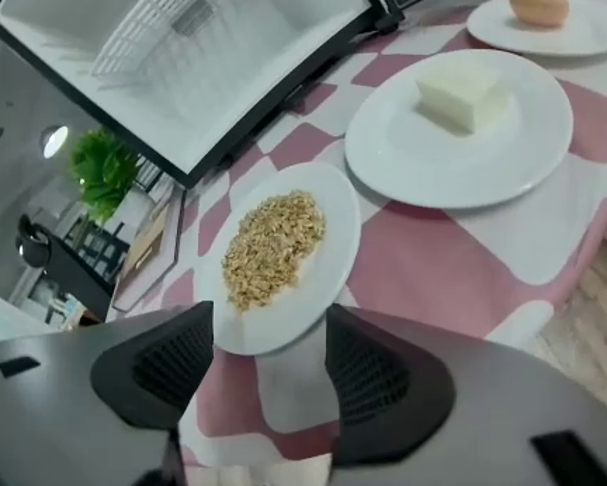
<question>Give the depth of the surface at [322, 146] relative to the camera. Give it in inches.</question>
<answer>7.6 in</answer>
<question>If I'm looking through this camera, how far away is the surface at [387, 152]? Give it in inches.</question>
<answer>5.4 in</answer>
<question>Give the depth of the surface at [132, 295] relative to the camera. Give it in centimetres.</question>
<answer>27.7 cm</answer>
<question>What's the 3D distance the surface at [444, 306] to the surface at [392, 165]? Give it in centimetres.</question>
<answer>8.8 cm</answer>
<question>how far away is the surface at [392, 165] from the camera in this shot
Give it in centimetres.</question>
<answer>12.9 cm</answer>
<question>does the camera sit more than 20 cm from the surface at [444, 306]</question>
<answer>No</answer>
